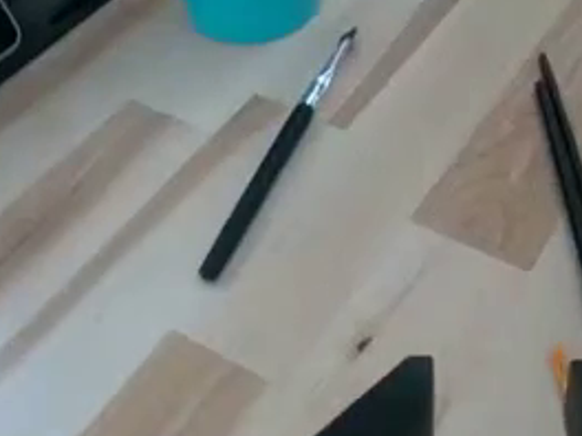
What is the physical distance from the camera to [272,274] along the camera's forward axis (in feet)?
0.803

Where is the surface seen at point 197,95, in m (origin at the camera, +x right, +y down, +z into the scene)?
(-0.036, -0.049, 0.307)

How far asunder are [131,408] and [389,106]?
5.76 inches

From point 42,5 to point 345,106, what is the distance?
0.140 metres

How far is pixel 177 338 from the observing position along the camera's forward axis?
0.773 ft

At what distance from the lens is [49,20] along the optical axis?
33.9 centimetres

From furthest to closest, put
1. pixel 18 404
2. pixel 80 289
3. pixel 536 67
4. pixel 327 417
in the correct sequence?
1. pixel 536 67
2. pixel 80 289
3. pixel 18 404
4. pixel 327 417

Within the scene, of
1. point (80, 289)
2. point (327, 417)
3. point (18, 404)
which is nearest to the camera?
point (327, 417)

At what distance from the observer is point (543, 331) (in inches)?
8.35

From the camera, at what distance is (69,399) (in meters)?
0.228

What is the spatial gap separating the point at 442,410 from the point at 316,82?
14.5 cm

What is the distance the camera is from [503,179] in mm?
253

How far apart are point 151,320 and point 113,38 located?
15.0 cm

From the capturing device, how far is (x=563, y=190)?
24.3 centimetres

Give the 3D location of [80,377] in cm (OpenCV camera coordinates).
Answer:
(-6.3, 4.9, 23.3)

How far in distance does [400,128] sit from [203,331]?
0.107 metres

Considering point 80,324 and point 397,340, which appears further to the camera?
point 80,324

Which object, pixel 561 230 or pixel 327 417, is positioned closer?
pixel 327 417

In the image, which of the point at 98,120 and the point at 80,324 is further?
the point at 98,120

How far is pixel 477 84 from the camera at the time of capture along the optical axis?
28.6 centimetres

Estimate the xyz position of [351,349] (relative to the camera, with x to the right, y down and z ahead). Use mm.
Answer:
(19, 41, 221)

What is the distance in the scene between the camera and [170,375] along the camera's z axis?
22.7cm

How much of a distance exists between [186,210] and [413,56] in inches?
4.50
